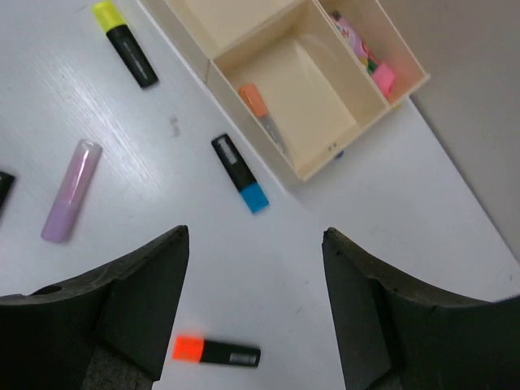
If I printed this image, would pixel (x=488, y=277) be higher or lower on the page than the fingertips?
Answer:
lower
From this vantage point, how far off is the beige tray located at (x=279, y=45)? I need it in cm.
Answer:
42.7 cm
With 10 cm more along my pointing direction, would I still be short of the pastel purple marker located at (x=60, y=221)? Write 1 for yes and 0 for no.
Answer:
1
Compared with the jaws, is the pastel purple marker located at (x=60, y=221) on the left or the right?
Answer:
left
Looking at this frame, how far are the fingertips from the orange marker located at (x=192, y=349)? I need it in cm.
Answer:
28.4 cm
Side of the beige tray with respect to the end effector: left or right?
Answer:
right
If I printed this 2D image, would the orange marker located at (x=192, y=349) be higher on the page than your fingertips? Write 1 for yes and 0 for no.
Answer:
0
